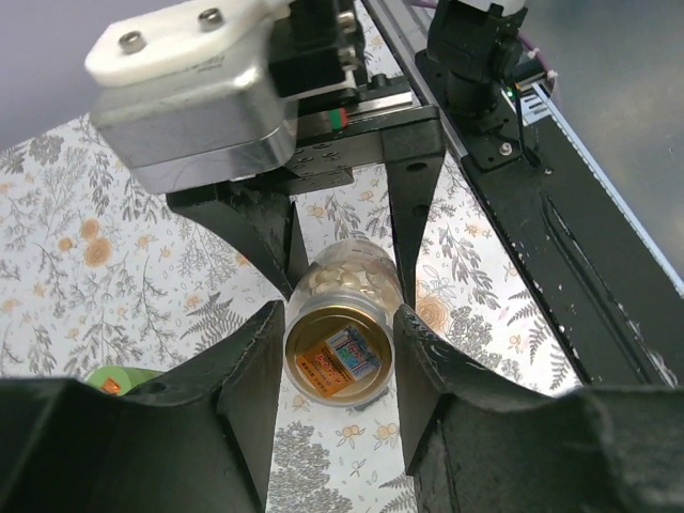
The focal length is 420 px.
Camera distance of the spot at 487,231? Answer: The depth is 47 cm.
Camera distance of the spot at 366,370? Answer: The depth is 14 cm.
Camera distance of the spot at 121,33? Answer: The depth is 10 cm.
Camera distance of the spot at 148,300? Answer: The depth is 51 cm.
